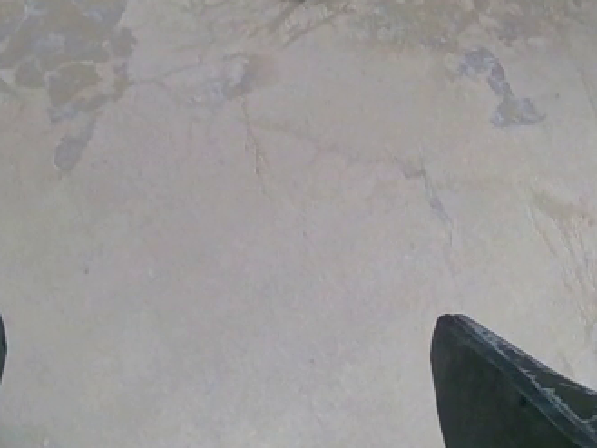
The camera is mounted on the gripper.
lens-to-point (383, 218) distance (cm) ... 40.2
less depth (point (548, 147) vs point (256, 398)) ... point (256, 398)
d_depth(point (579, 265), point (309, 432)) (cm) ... 6.5
